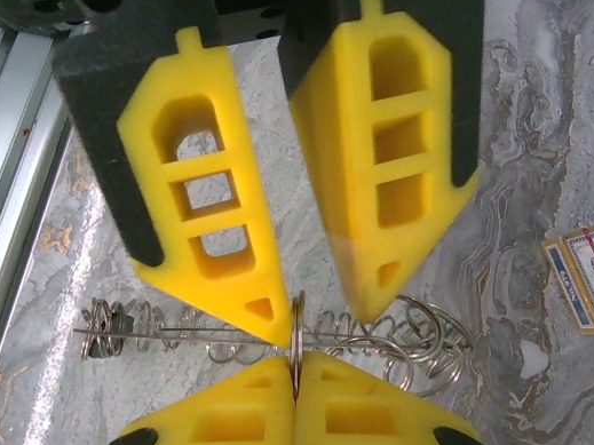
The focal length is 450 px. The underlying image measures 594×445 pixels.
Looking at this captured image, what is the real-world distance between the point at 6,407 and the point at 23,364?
21mm

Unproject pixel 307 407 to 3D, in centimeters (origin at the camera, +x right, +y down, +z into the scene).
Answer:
(0.2, 2.9, 7.0)

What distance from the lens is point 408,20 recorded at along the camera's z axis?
72 mm

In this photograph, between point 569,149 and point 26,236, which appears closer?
point 26,236

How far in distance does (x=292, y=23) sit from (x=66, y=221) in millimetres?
200

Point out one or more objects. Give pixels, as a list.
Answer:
- thin rod (238, 335)
- keyring (297, 330)

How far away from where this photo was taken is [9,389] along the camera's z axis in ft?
0.724

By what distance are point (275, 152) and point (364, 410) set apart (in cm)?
21.8

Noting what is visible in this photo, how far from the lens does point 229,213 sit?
77 millimetres

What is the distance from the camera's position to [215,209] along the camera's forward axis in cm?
7.8

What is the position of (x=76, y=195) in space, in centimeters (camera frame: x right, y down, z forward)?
(-12.6, -1.6, 25.2)

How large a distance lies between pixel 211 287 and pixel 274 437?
2.9 cm

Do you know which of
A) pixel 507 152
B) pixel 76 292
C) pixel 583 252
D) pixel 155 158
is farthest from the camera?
pixel 507 152

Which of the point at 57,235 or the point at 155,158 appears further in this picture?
the point at 57,235

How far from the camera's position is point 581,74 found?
0.330 metres

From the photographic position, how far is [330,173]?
9.3cm

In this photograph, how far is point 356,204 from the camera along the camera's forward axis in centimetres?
8.2

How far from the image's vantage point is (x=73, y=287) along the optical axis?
0.238 meters
